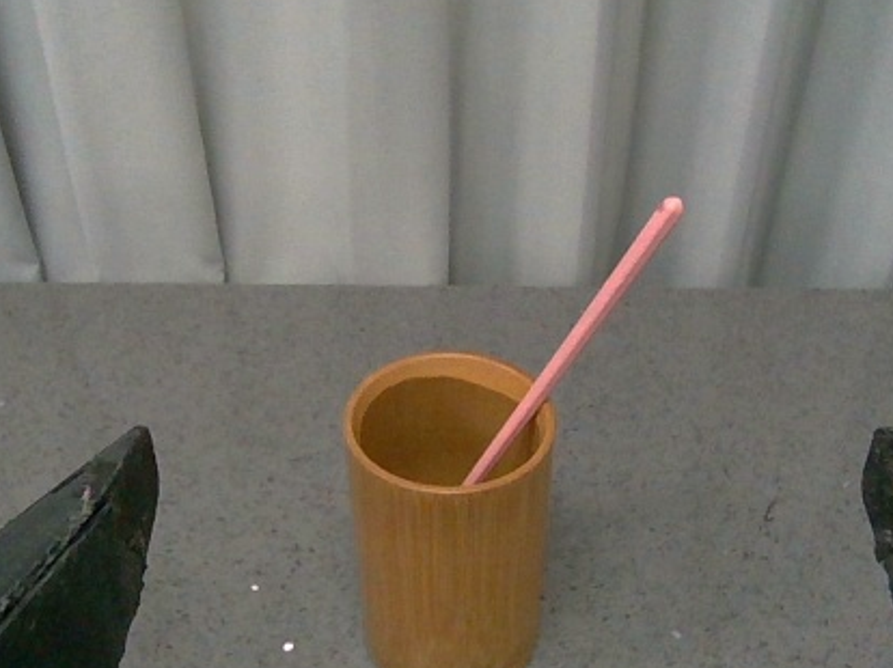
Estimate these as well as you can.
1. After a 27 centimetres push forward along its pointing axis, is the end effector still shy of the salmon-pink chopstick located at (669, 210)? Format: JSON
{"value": false}
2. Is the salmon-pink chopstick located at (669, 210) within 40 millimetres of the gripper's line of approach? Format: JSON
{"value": false}
